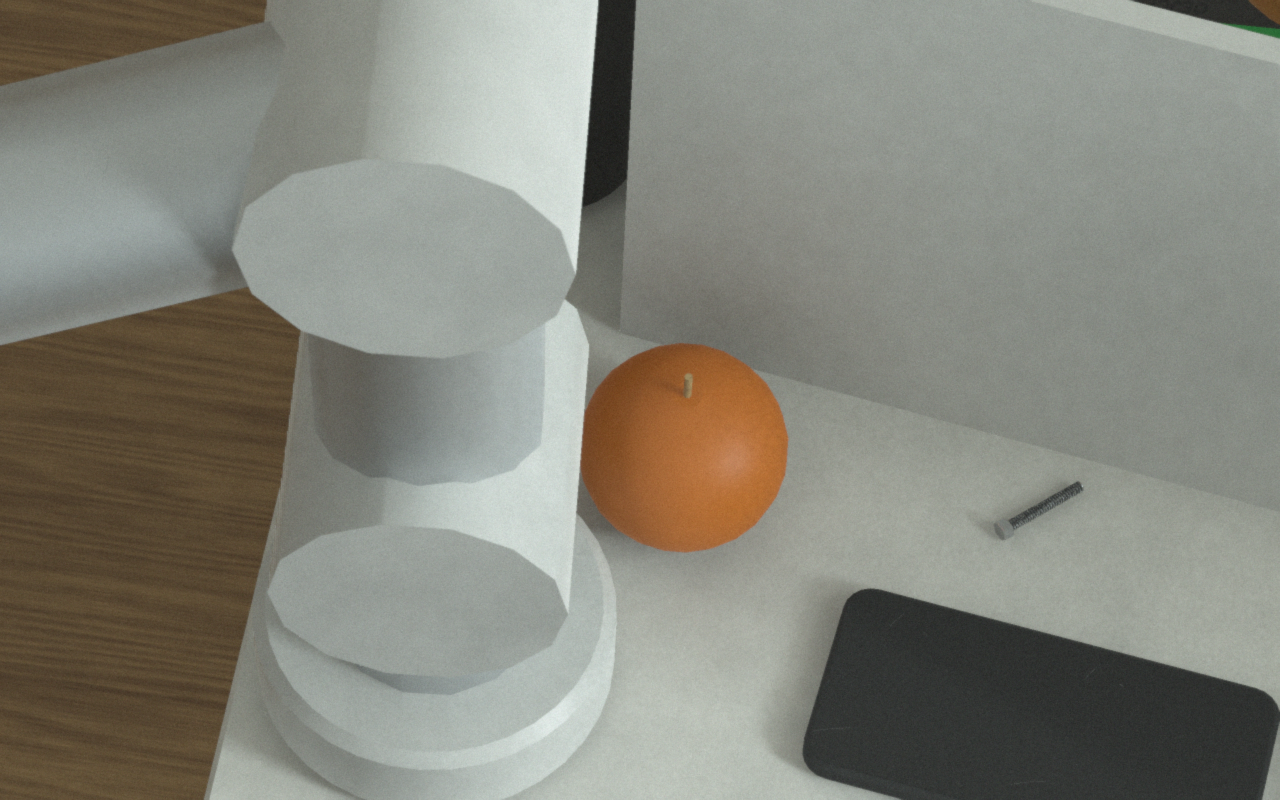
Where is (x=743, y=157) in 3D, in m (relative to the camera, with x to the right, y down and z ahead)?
(0.032, -0.075, 1.219)

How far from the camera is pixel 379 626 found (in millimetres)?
1141

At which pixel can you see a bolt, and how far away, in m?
(1035, 511), 1.280 m

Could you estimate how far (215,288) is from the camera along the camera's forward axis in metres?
1.012

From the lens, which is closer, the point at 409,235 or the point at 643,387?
the point at 409,235

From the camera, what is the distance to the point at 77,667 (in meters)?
2.148

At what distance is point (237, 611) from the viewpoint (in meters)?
2.170

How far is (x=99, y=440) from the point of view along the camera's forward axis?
2.228 metres

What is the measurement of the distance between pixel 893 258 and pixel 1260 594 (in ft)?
0.537

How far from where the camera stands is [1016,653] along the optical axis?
124.7cm

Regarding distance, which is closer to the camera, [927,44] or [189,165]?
[189,165]

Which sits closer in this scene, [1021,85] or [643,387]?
[1021,85]

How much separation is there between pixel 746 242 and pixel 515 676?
16.0 centimetres

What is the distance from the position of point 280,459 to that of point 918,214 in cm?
105.3

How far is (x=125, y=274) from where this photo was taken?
3.280 ft

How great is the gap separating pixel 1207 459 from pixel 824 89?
0.641 feet

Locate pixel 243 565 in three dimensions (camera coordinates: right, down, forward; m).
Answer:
(-0.219, 0.091, 2.186)

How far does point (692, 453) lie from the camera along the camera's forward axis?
1.226 m
